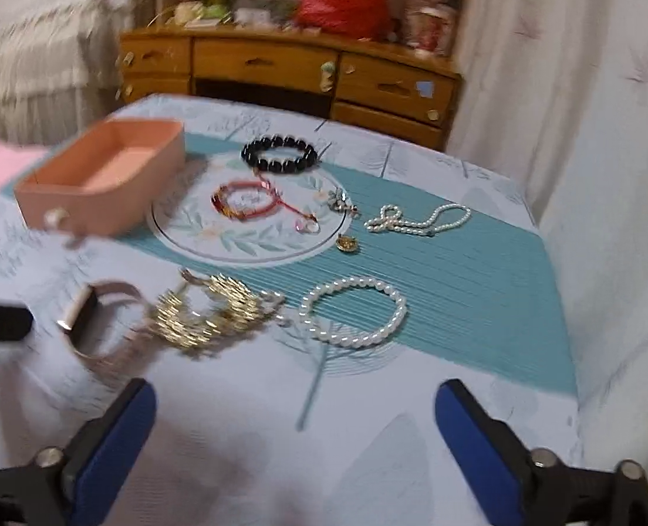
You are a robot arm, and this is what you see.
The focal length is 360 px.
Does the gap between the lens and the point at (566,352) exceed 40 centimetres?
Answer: no
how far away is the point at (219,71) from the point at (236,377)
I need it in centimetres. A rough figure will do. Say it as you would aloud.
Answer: one hundred ten centimetres
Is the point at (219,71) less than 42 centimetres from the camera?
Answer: no
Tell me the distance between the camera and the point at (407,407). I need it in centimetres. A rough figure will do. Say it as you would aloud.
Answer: twenty-one centimetres
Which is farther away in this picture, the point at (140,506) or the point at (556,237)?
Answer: the point at (556,237)
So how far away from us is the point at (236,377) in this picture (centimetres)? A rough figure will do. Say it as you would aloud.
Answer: twenty-one centimetres
